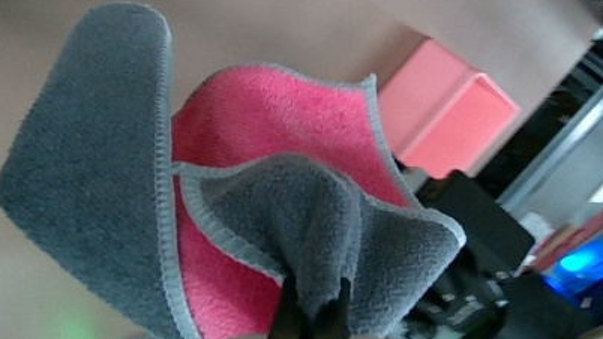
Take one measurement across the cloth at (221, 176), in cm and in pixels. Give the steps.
Real span ≈ 12.9 cm
Endpoints: (59, 57), (405, 312)
Apparent span = √((405 − 59)² + (312 − 57)²) = 430 px
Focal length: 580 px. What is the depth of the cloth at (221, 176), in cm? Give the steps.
Depth = focal length × real span / apparent span = 580 × 12.9 / 430 = 17.4 cm
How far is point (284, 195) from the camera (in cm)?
15.9
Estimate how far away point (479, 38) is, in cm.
97.2
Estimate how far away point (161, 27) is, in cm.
18.9
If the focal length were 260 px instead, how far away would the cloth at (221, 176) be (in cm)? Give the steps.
Depth = focal length × real span / apparent span = 260 × 12.9 / 430 = 7.8 cm
